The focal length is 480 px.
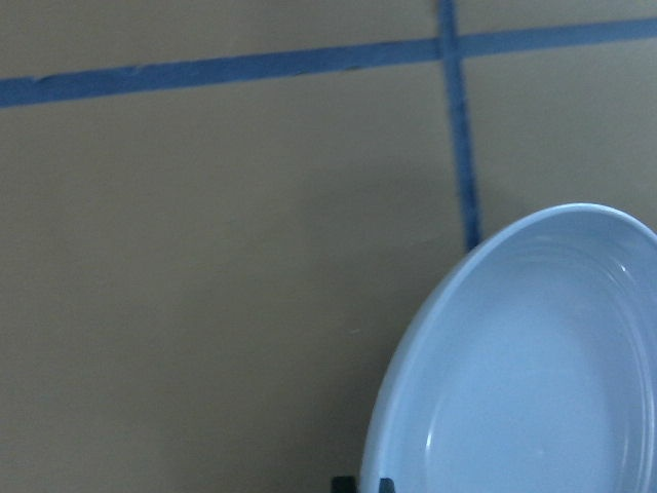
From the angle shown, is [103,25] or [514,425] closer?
[103,25]

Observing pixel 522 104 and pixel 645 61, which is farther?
pixel 645 61

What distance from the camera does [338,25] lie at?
20.1 centimetres

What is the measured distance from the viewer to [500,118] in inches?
8.82

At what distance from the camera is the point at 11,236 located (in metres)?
0.17

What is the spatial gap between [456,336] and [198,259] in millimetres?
106

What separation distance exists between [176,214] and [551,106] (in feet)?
0.60

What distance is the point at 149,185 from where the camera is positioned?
0.18m

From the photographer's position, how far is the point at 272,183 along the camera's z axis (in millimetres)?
194

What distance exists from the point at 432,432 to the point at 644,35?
23.0 centimetres

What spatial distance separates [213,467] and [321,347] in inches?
2.51

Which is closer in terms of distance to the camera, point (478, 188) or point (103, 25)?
point (103, 25)

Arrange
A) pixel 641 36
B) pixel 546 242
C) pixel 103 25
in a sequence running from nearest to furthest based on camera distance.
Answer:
pixel 103 25 < pixel 546 242 < pixel 641 36

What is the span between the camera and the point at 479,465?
19.5 centimetres

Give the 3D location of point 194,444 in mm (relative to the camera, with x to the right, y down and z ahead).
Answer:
(-53, 77, 188)

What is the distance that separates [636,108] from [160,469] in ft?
0.93

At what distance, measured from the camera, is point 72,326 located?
175 millimetres

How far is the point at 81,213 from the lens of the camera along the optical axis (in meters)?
0.17

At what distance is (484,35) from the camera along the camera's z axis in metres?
0.22

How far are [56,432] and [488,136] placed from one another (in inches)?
8.53

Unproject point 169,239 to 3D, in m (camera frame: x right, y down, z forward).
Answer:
(-0.061, -0.004, 0.184)

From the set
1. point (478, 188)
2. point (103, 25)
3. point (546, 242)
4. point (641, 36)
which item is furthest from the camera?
point (641, 36)

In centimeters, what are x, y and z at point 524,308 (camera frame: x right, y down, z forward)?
(8.3, 2.5, 20.4)
